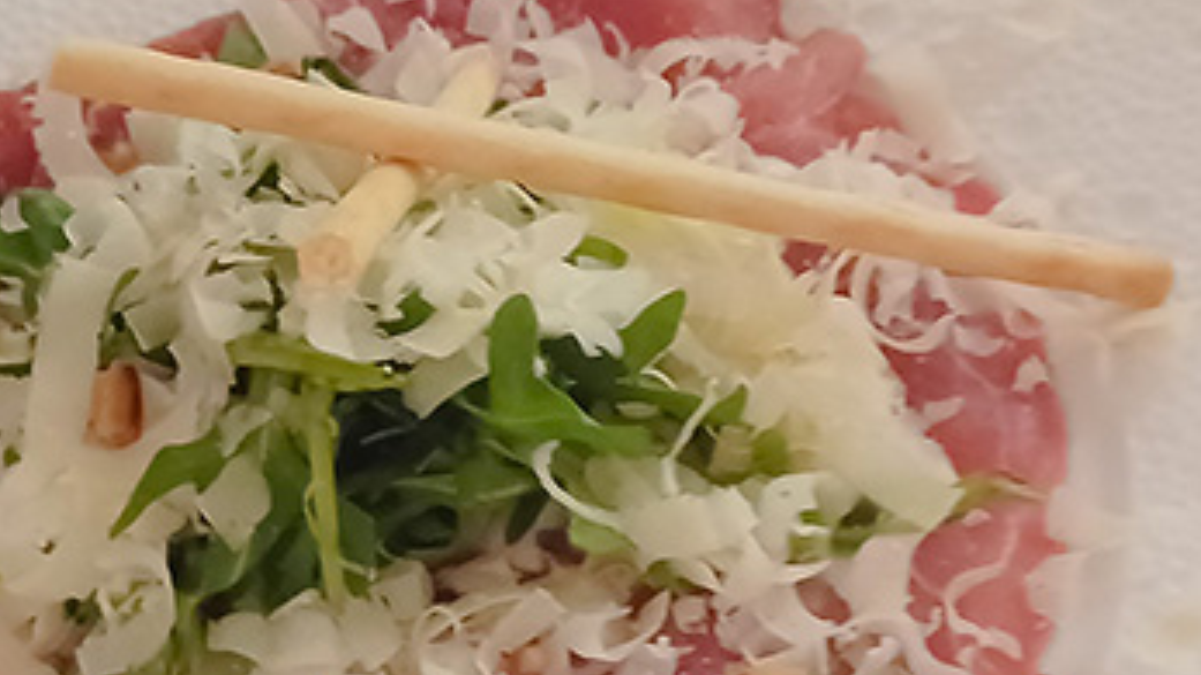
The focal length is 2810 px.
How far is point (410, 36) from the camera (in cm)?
43.3
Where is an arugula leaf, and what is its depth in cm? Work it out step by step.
Pixel: (320, 482)
Edge pixels: (309, 385), (333, 600)
Apparent size = √((333 − 309)² + (600 − 385)²) = 216 px
Actual size ≈ 2.9 cm
Depth = focal length × actual size / apparent size = 2810 × 2.9 / 216 = 37.7 cm
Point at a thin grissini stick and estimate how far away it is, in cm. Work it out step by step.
Pixel: (600, 167)
Edge pixels: (60, 64), (1171, 282)
Apparent size = √((1171 − 60)² + (282 − 64)²) = 1132 px
Actual size ≈ 15.8 cm
Depth = focal length × actual size / apparent size = 2810 × 15.8 / 1132 = 39.2 cm
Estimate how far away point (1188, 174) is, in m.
0.425
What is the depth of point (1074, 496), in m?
0.404
